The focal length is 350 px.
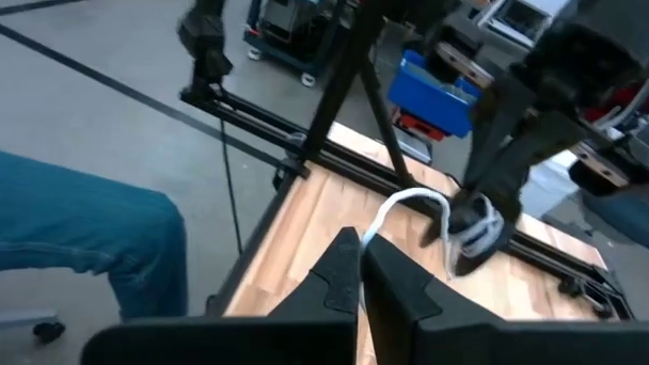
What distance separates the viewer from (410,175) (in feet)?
2.206

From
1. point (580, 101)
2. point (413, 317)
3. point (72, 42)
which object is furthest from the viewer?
point (72, 42)

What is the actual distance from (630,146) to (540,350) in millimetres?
281

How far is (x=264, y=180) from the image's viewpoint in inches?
65.95

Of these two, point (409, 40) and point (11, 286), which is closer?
point (11, 286)

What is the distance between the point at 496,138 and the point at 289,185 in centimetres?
43.2

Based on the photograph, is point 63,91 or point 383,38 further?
point 383,38

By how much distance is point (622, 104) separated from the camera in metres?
3.073

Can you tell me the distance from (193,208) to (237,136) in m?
0.557

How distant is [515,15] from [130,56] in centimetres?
405.9

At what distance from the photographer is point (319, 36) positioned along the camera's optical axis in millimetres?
2502

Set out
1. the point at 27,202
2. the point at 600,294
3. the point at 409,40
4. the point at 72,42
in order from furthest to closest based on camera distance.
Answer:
the point at 409,40
the point at 72,42
the point at 600,294
the point at 27,202

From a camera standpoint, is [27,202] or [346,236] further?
[27,202]

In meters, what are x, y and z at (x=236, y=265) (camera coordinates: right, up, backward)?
(-0.120, -0.113, -0.473)

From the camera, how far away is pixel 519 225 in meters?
0.798

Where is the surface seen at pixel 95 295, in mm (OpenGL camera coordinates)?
(-700, -344, -1052)

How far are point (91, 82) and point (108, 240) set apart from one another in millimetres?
1578

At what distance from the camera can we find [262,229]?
53.2 centimetres

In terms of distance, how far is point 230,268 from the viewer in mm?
1288

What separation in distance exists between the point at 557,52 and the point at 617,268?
110.63 inches

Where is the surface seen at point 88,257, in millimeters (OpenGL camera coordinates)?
(-368, -117, -536)

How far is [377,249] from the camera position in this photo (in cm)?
9.0

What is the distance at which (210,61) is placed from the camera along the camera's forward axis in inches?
24.34
